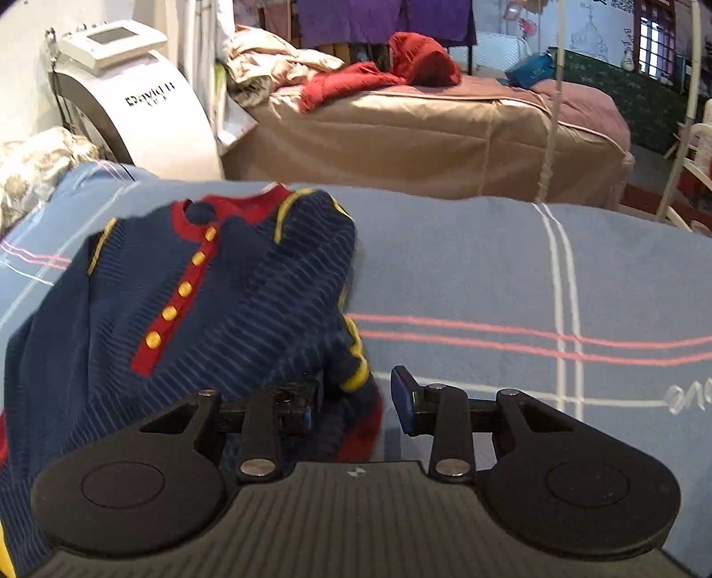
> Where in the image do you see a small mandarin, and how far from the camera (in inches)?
Can't see any small mandarin
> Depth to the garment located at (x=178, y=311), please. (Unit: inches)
8.9 in
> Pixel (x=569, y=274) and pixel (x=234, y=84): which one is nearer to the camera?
Pixel (x=569, y=274)
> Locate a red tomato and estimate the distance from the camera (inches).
Not found
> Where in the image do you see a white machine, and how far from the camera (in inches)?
(x=134, y=98), 26.0 in
